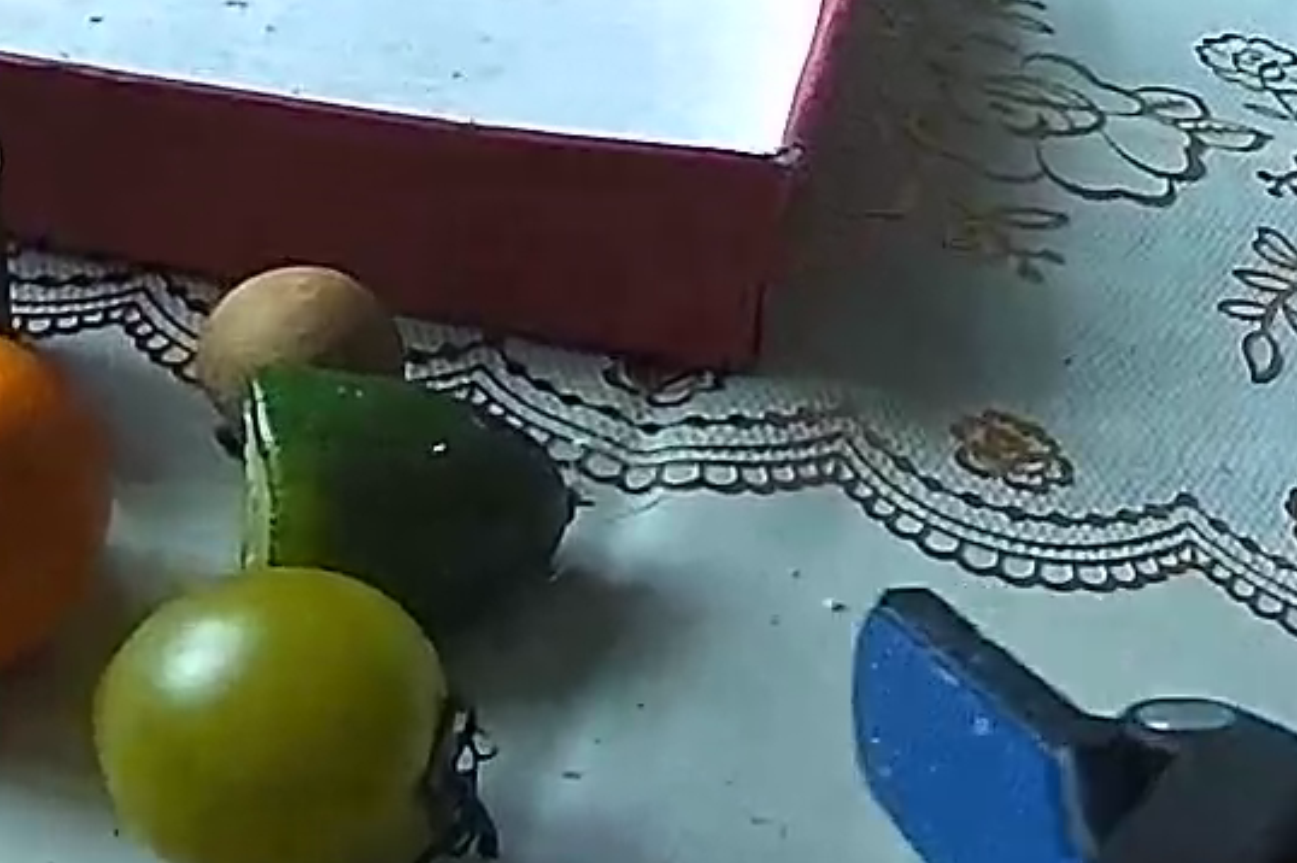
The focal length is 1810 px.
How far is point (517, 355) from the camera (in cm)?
25.9
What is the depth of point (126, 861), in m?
0.174
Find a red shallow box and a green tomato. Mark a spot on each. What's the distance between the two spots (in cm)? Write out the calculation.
Red shallow box: pixel (459, 13), depth ≈ 35.8 cm
Green tomato: pixel (285, 743), depth ≈ 15.7 cm
Offset across the image ≈ 8.7 cm
Depth offset = 35.8 - 15.7 = 20.1 cm
Straight-line distance = sqrt(offset across the image^2 + depth offset^2) = sqrt(8.7^2 + 20.1^2) = 21.9 cm
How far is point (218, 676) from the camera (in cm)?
16.0
